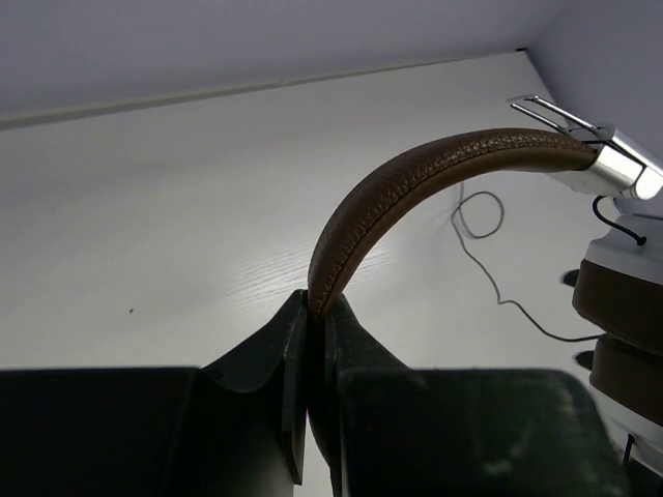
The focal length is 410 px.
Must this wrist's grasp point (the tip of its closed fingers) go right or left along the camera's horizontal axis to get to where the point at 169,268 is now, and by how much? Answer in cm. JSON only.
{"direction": "left", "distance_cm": 20.7}

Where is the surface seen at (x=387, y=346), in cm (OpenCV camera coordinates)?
(7.4, 12.7, 56.1)

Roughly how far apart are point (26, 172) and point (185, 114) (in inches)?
8.66

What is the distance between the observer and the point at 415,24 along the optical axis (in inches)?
26.15

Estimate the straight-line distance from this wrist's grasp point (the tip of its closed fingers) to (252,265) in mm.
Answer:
415

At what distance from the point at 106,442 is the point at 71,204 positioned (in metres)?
0.588

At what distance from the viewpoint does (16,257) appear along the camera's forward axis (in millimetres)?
481

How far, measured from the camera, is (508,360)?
23.63 inches

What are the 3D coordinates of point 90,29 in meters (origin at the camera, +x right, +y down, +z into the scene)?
(-0.286, -0.264, 0.470)

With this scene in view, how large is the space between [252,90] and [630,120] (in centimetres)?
66.1

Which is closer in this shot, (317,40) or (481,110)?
(317,40)

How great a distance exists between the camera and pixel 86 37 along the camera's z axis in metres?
0.478

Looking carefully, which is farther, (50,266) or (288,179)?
(288,179)

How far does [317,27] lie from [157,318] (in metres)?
0.467

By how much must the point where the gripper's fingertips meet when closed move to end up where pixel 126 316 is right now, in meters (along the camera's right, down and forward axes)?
(-0.247, 0.059, 0.341)

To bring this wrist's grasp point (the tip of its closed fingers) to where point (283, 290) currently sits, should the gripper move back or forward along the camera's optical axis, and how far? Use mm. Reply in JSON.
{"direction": "forward", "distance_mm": 401}

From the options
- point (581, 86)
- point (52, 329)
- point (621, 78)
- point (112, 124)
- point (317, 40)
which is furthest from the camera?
point (581, 86)

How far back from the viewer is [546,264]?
0.676 m

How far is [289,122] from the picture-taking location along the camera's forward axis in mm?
641

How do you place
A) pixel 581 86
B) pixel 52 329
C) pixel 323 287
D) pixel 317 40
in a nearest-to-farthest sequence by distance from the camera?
1. pixel 323 287
2. pixel 52 329
3. pixel 317 40
4. pixel 581 86

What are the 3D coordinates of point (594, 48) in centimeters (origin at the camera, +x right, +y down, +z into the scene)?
(47.6, -37.8, 73.5)

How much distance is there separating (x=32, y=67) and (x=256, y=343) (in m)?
0.581

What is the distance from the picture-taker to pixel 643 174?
0.418 ft

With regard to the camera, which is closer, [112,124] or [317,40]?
[112,124]

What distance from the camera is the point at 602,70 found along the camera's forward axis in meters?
0.733

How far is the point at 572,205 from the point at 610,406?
0.673m

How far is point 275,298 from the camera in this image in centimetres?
54.4
